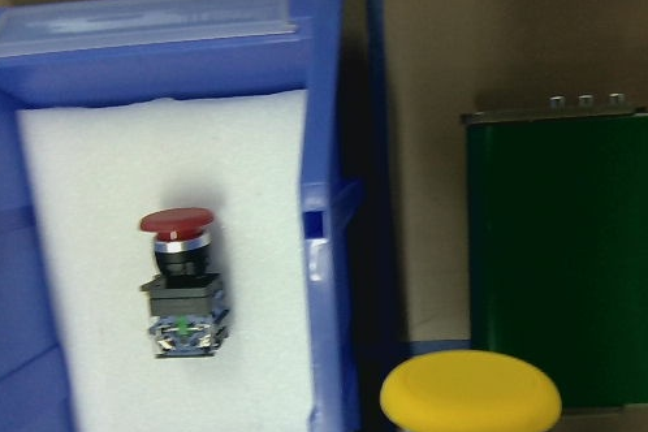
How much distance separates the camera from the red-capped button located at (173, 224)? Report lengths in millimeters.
Approx. 309 mm
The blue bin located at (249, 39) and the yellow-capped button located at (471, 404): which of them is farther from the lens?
The blue bin
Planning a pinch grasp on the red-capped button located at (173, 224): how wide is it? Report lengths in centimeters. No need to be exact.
Approx. 2 cm
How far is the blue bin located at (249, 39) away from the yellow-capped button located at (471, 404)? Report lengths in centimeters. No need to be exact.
Approx. 22 cm
